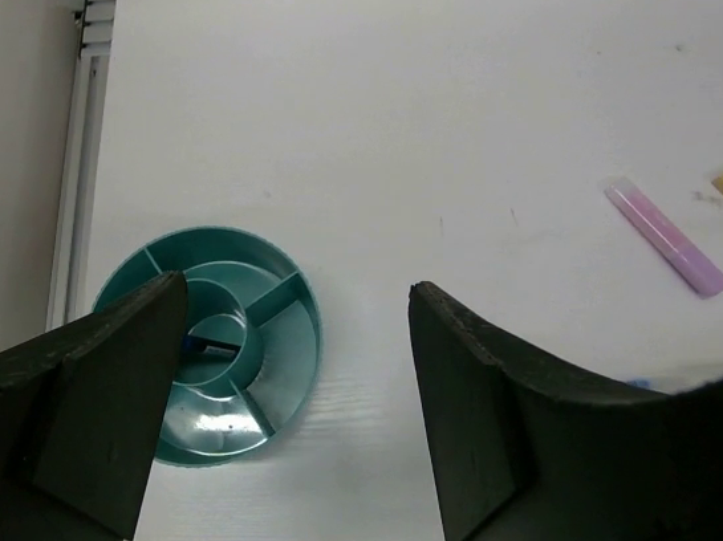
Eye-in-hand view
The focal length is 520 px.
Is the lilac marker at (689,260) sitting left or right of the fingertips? Looks like right.
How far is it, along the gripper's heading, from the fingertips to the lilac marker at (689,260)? Around 171mm to go.
